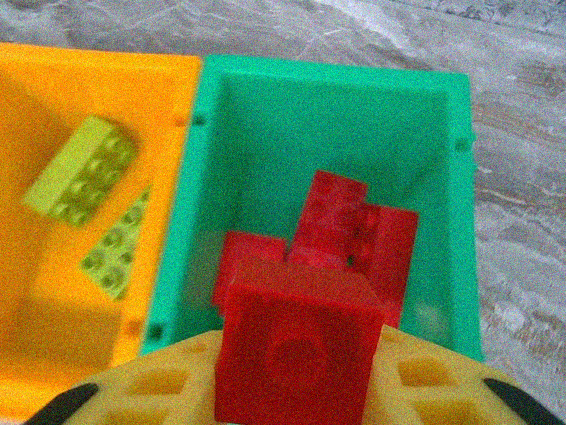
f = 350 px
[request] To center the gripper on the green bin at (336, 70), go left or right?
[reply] right
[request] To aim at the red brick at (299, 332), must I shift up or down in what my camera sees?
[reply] up
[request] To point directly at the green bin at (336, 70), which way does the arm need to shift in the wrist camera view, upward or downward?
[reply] up
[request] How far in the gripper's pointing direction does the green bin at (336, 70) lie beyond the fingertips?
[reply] 9.5 centimetres
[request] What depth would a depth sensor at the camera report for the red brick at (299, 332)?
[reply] 6.3 centimetres
